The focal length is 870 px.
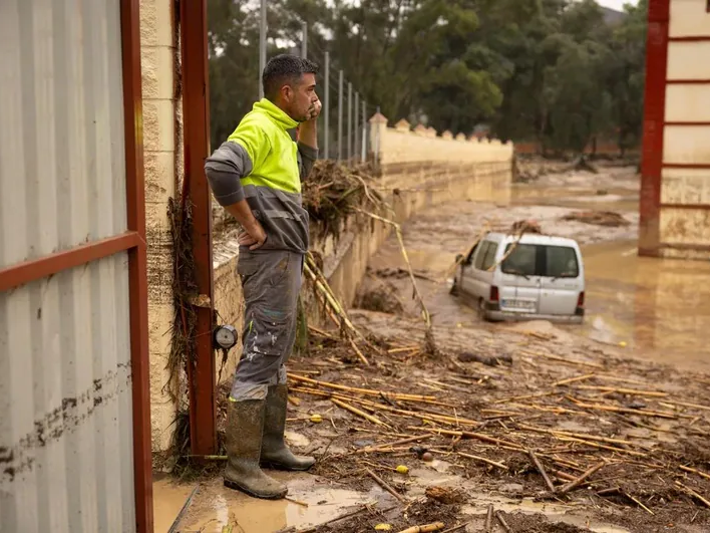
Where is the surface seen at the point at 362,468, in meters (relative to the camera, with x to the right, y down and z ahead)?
(0.04, 1.14, 4.90)

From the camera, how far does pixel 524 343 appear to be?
37.6 feet

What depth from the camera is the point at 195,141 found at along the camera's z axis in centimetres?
466

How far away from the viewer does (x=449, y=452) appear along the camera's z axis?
5350mm

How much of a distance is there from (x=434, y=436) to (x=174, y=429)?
67.7 inches

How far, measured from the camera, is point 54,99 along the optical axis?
261cm

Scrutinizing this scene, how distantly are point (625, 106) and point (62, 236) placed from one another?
217 feet

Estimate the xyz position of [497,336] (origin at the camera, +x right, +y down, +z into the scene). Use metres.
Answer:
(1.98, 0.97, 12.00)

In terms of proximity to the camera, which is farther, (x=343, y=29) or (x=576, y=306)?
(x=343, y=29)

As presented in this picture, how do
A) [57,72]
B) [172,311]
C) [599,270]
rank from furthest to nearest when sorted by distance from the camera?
[599,270]
[172,311]
[57,72]

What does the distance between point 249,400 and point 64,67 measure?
7.00 feet

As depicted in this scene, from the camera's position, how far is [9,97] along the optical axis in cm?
236

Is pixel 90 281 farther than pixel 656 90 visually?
No

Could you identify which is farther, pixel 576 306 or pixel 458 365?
pixel 576 306

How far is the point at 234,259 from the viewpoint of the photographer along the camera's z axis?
6517mm

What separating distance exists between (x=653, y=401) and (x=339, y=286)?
5503 mm

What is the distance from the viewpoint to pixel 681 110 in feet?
71.6

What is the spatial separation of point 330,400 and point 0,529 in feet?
13.1

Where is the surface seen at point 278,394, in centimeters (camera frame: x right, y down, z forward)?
(-42, 70, 473)

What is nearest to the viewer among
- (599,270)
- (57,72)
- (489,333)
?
(57,72)

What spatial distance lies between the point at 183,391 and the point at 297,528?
1.20m

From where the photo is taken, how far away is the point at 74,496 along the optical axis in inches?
109

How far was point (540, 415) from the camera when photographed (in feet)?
21.6
